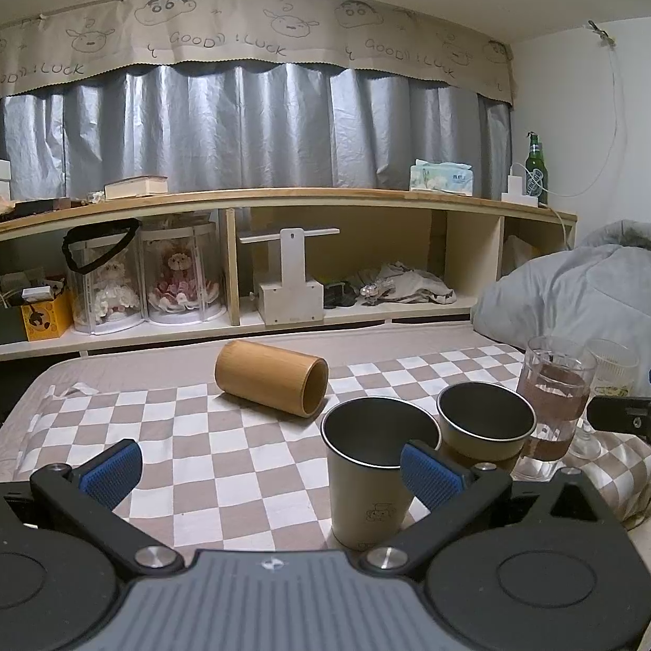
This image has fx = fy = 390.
Query: How wide do my fingers need to spread to hold the bamboo cup, in inches?
Result: Roughly 2.6 inches.
Query: What size is the bamboo cup along its longest edge, in inches?
Result: Roughly 5.3 inches.
